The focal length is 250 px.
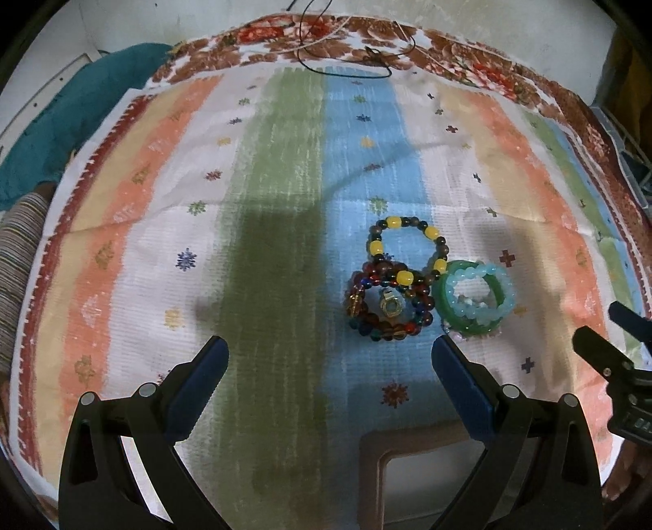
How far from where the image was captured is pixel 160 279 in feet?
0.656

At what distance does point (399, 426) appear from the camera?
0.532 ft

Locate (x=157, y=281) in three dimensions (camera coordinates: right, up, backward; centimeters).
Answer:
(-16.6, -1.1, -19.9)

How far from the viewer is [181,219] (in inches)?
8.94

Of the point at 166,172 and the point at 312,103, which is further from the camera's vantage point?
the point at 312,103

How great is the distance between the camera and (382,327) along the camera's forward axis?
0.631ft

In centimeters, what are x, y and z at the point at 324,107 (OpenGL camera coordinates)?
(-0.9, 24.4, -32.2)

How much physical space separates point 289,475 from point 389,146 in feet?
1.187

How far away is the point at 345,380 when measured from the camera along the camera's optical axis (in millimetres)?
177

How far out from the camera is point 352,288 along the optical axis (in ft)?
0.682

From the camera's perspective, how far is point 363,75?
0.386m

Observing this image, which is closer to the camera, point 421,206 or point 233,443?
point 233,443

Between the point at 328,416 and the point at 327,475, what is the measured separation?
50 mm

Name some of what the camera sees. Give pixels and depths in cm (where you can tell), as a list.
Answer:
- striped cloth [285,171]: 26.3 cm
- box [412,481]
- dark red bracelet [387,306]
- pale blue bead bracelet [485,294]
- yellow-beaded bracelet [408,245]

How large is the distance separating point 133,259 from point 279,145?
0.218 metres

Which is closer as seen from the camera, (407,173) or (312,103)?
(407,173)

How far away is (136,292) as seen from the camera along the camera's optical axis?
0.192 metres

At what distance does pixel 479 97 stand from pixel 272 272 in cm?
59.3
